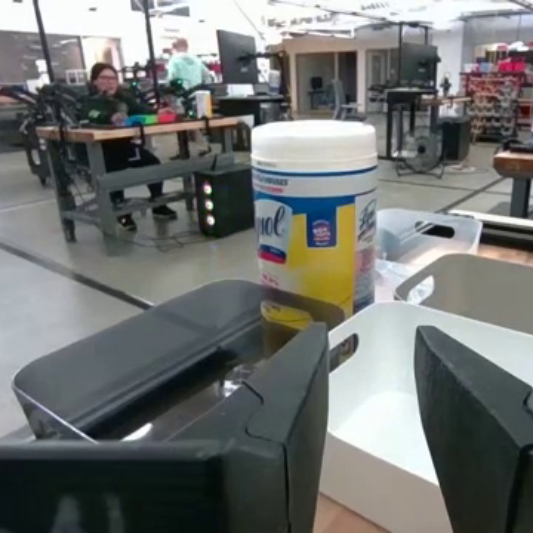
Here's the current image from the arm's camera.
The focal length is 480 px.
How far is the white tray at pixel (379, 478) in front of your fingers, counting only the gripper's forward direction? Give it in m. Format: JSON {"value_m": 0.112}
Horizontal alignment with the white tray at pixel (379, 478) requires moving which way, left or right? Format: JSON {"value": "right"}
